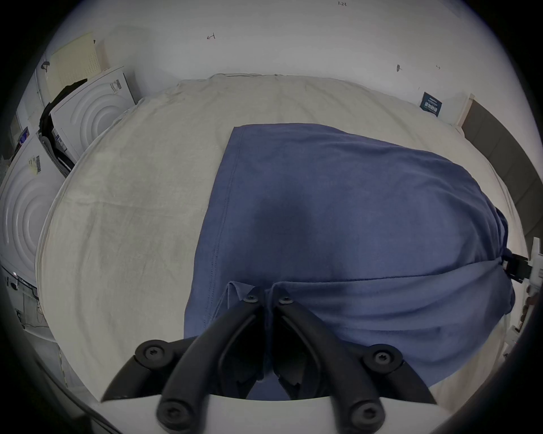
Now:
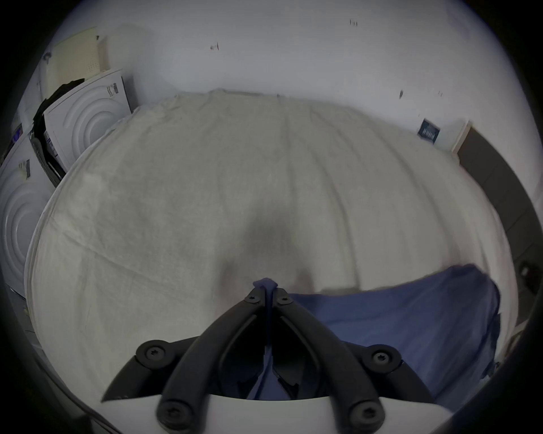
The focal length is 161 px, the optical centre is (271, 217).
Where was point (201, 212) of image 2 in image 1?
[201, 154]
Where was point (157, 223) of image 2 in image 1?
[162, 168]
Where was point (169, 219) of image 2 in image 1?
[173, 163]
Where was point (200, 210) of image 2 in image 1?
[200, 153]
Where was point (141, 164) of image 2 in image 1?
[150, 134]
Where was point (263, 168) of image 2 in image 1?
[257, 121]
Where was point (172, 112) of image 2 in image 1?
[176, 96]
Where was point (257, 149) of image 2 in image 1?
[253, 110]
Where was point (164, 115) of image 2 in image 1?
[168, 100]
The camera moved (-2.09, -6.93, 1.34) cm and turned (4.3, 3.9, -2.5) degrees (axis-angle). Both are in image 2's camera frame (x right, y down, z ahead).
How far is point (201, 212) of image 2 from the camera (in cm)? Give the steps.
Match in image 1: (201, 154)
Lens distortion: too large to triangulate
Estimated depth ≈ 18.1 cm
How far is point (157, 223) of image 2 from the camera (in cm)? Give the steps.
Match in image 1: (162, 168)
Lens distortion: too large to triangulate
Estimated depth ≈ 16.8 cm
